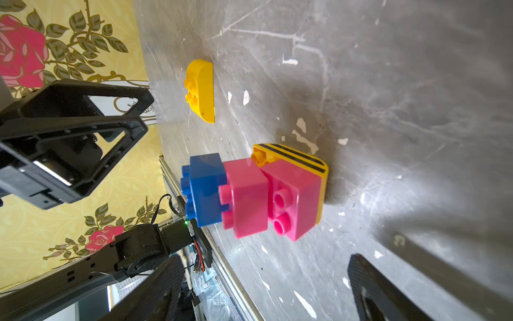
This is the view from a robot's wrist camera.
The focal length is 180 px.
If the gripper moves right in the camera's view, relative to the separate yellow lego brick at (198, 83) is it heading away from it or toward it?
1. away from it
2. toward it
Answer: 1.
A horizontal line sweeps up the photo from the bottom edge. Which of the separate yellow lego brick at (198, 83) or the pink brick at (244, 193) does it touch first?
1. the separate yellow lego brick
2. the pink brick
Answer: 2.
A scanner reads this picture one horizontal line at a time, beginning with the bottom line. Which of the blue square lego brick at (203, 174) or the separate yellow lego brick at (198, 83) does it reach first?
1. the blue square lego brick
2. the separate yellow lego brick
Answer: 1.
